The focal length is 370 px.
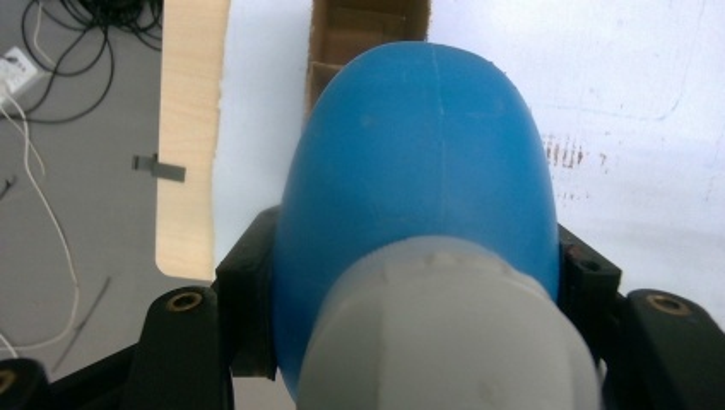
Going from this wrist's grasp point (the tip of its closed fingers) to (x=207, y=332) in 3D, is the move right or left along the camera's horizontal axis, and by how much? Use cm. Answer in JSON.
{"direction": "left", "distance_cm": 3.5}

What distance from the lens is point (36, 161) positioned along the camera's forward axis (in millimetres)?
1141

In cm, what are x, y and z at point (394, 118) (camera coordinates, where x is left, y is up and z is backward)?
(-0.6, 1.7, -7.3)

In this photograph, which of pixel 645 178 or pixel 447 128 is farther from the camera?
pixel 645 178

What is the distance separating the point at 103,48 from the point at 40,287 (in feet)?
2.619

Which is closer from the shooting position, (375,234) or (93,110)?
(375,234)

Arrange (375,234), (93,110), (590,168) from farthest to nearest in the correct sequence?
(93,110) > (590,168) > (375,234)

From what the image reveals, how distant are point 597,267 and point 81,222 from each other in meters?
1.450

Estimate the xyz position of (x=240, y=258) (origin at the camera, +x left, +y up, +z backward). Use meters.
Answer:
(0.026, -0.011, -0.079)

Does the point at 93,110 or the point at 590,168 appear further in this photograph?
the point at 93,110

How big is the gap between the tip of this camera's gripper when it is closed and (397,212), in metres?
0.047

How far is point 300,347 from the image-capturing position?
7.4 centimetres

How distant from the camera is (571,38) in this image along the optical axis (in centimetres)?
47.2

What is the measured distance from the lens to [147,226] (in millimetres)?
1178

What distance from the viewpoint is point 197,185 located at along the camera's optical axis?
51.3cm

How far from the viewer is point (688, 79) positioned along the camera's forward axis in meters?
0.485

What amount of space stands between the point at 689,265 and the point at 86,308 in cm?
157.4

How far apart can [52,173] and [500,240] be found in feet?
4.830

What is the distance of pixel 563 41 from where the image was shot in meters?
0.472

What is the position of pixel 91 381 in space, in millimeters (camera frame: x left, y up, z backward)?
(46, -30, -63)

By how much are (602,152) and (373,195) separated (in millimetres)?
544

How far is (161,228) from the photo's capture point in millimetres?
524

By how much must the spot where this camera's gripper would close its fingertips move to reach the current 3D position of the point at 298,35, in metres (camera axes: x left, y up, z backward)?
(0.092, 0.224, -0.356)

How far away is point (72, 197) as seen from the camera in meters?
1.161

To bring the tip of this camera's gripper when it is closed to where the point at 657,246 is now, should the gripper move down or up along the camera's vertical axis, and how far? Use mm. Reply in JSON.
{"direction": "down", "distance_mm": 52}

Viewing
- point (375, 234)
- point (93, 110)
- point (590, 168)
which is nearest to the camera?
point (375, 234)

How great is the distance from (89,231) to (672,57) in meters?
1.483
